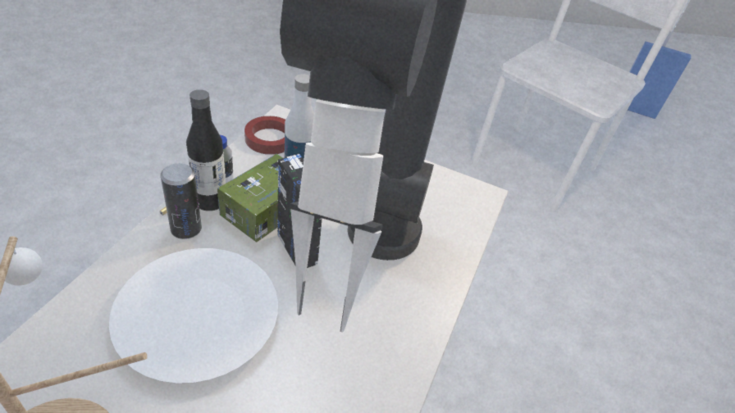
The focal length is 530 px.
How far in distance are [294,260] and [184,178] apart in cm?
22.5

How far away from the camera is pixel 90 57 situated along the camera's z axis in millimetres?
2518

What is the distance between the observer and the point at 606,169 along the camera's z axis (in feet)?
7.83

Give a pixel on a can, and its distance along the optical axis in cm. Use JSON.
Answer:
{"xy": [181, 200], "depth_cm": 86.5}

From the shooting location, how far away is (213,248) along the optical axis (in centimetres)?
89.7

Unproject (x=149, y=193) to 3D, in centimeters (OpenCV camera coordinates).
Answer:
(-78.3, -4.6, 192.2)

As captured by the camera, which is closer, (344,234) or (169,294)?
(169,294)

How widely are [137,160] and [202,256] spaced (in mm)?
1329

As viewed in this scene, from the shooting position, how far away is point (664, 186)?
2.35 m

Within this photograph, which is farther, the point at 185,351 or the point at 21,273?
the point at 185,351

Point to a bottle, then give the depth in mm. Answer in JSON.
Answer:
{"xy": [205, 152], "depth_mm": 895}

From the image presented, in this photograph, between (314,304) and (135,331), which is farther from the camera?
(314,304)

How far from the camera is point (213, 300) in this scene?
2.769 feet

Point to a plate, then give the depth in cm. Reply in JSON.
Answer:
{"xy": [194, 315], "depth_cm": 82.0}

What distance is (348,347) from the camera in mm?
818

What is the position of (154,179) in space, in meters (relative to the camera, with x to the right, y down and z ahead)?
(-0.788, -0.099, 1.977)

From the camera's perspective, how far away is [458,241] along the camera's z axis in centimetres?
101.3

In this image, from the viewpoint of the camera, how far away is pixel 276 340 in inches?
31.93

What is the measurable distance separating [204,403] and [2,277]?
318 mm

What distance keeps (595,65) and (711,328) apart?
104.1 centimetres
